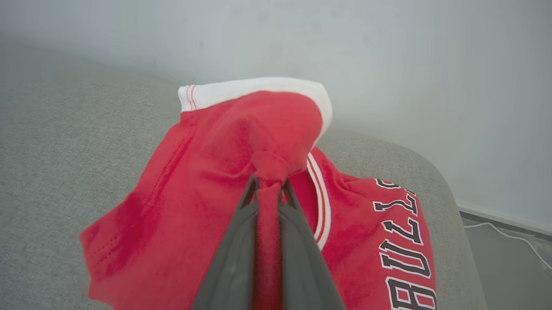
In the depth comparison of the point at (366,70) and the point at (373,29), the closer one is the point at (373,29).
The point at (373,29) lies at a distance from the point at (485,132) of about 36.2 cm.
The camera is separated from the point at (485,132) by 44.8 cm.
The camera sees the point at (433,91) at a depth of 40.1 cm.
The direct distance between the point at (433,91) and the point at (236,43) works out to 38.1 cm.
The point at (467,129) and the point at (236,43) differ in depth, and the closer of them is the point at (236,43).
